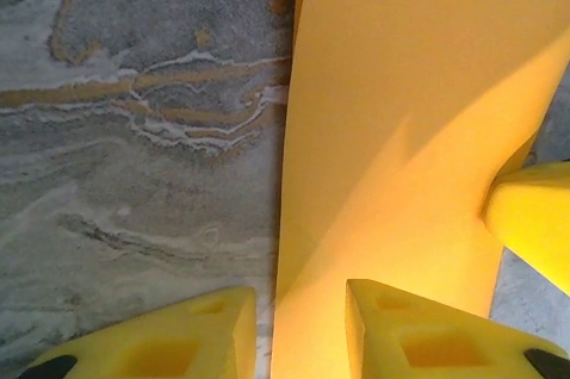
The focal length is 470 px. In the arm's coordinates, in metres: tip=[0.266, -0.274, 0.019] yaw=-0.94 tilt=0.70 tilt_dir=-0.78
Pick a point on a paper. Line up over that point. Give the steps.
Paper: pixel (439, 57)
Where the gripper would land: (280, 292)
Error right in the picture ≈ 0.043 m
Error up in the picture ≈ 0.044 m
Picture right, in the arm's axes = (cos(yaw), sin(yaw)) = (cos(-0.94), sin(-0.94)) = (0.590, -0.808)
Picture up, in the arm's axes = (-sin(yaw), cos(yaw)) = (0.808, 0.590)
Move = error right × picture right + error up × picture up = 0.043 × (0.590, -0.808) + 0.044 × (0.808, 0.590) = (0.061, -0.009) m
Goal = tip + move = (0.266, -0.274) + (0.061, -0.009) = (0.327, -0.283) m
Distance to move = √(0.061² + (-0.009)²) = 0.062 m
Lined up before moving (within 0.02 m)? 0.062 ≥ 0.02, so no
